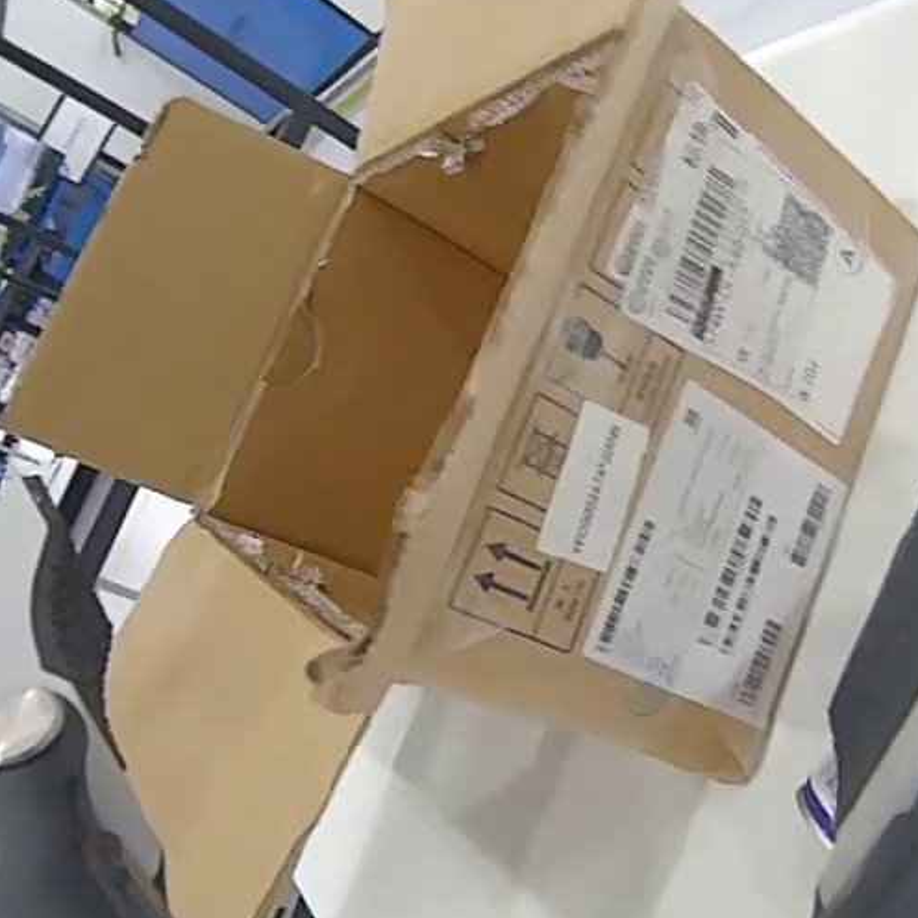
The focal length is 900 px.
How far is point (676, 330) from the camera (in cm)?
30.6
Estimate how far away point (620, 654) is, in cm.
29.8
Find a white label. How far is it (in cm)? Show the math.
Pixel: (731, 530)
Endpoints: (670, 691), (771, 437)
Span in the image = sqrt((771 - 670)**2 + (691 - 437)**2) = 273 px
Actual span ~ 9.7 cm
Depth = focal length * actual span / span in the image = 900 * 9.7 / 273 = 32.0 cm
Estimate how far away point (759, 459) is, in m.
0.33
